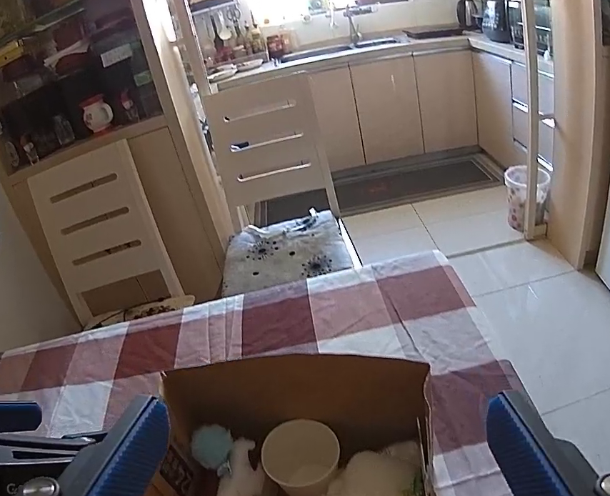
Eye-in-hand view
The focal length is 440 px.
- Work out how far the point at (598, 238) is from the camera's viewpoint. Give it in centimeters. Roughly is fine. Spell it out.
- One hundred forty-eight centimetres
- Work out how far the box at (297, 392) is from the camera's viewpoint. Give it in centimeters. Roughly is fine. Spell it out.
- Thirty-six centimetres
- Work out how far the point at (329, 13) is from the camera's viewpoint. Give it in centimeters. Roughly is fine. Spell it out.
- Two hundred sixty-two centimetres
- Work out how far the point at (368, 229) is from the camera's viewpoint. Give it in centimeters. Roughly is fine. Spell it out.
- Two hundred seventeen centimetres
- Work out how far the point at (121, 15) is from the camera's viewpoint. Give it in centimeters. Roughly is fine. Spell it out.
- One hundred seven centimetres
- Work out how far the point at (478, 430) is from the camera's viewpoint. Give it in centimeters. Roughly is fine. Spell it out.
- Forty-one centimetres
